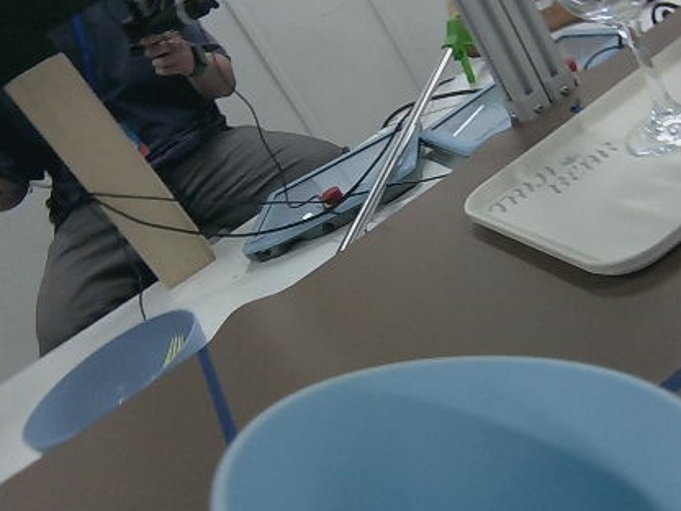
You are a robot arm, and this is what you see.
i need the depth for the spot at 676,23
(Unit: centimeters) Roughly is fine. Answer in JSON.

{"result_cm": 72}

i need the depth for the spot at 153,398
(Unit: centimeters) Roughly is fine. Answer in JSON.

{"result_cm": 66}

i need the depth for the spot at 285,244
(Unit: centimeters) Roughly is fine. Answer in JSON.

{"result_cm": 110}

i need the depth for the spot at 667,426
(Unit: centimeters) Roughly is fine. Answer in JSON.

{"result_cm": 15}

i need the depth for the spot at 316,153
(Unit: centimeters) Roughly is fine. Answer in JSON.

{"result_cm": 145}

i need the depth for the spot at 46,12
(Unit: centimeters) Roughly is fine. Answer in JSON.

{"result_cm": 114}

